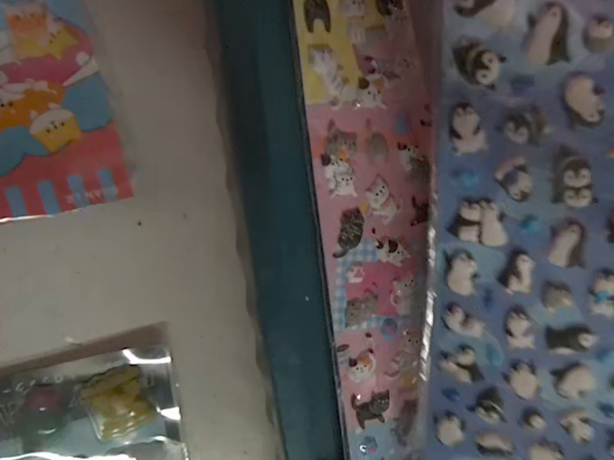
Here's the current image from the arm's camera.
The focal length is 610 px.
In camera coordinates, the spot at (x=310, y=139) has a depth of 18.0 cm.
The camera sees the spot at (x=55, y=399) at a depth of 16.9 cm.
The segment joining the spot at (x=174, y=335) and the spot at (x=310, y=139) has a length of 6.3 cm.
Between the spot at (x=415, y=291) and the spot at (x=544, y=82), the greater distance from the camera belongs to the spot at (x=415, y=291).
